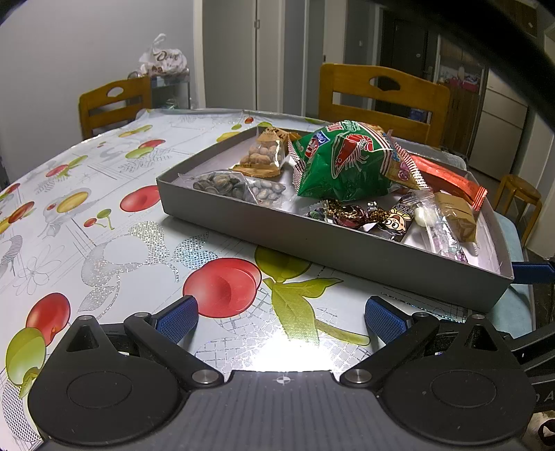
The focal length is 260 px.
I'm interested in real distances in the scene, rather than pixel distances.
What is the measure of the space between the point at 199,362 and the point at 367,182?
0.712 ft

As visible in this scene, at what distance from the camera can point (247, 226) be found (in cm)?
19.4

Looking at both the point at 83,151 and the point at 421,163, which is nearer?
the point at 421,163

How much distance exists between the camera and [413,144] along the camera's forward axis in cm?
32.8

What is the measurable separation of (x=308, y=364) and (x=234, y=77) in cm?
274.7

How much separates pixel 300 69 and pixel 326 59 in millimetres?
943

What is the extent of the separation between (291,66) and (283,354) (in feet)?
8.541

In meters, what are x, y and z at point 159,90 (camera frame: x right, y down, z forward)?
(-0.700, -0.840, 1.166)

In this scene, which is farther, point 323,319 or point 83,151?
point 83,151

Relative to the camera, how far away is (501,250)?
161 millimetres

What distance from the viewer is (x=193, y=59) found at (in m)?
1.335

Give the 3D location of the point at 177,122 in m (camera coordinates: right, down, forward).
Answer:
(-0.245, -0.267, 0.519)

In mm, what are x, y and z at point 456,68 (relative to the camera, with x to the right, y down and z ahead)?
(2267, -2247, 2288)

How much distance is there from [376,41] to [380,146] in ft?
13.532

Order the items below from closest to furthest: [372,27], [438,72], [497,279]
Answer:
[497,279]
[438,72]
[372,27]

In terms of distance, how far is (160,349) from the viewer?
0.229ft

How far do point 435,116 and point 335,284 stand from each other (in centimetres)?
77.9

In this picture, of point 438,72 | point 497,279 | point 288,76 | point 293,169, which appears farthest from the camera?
point 438,72

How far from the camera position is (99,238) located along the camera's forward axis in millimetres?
210

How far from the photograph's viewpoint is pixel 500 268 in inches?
5.99

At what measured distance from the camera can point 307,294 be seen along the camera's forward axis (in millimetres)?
170

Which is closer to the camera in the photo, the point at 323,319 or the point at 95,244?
the point at 323,319

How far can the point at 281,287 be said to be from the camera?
17.5 centimetres
